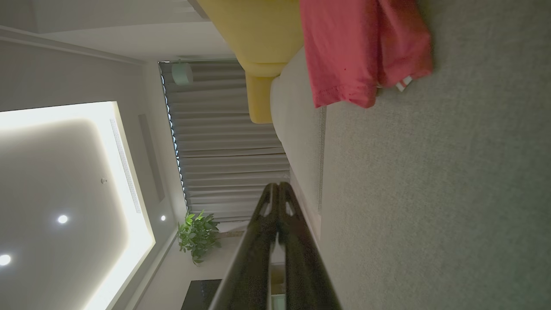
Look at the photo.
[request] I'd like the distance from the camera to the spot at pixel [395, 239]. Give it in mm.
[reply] 170mm
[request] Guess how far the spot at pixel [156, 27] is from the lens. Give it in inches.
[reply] 67in
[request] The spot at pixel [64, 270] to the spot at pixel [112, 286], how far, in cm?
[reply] 57cm
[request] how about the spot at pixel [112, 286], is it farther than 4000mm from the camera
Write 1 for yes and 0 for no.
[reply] 0
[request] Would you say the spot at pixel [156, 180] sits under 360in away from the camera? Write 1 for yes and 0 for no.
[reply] 1
